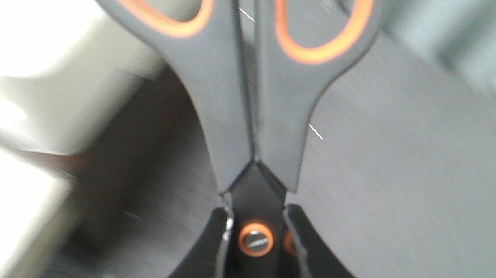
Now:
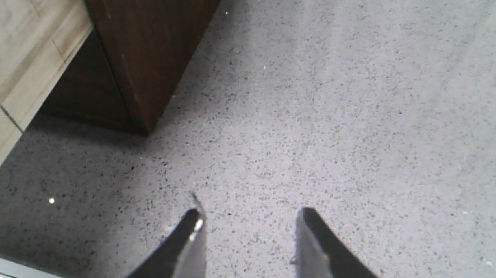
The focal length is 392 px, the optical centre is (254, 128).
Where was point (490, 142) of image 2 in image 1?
out of view
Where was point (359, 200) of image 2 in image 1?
out of view
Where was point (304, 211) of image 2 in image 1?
on the gripper
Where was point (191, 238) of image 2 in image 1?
on the gripper
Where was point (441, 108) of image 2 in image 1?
out of view
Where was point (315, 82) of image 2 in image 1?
hidden
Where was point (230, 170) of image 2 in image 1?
out of view
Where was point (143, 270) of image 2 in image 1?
on the gripper
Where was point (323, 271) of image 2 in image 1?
on the gripper
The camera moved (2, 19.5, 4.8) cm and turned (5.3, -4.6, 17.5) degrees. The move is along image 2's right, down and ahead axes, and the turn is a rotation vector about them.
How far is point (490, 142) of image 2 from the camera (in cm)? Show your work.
In image 1: out of view, so can't triangulate
Depth ≈ 33.2 cm
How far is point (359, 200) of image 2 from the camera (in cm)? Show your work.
In image 1: out of view, so can't triangulate
Depth ≈ 30.2 cm
